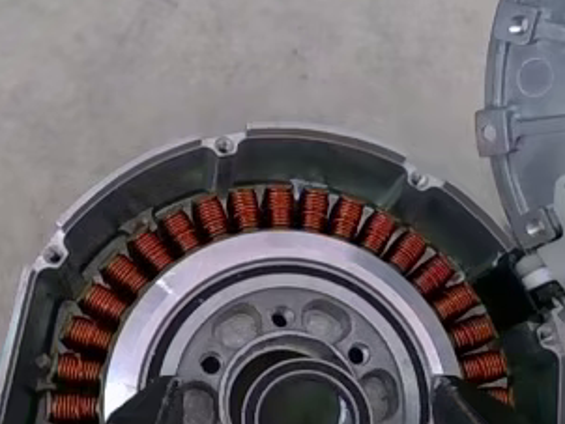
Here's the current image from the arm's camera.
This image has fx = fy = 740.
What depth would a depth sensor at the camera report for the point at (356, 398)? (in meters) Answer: about 0.115 m
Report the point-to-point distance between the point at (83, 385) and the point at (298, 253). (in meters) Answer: about 0.043 m
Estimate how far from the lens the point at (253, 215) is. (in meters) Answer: about 0.131 m
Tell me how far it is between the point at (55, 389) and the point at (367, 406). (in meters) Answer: about 0.050 m
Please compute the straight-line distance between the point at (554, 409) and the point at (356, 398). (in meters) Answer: about 0.037 m
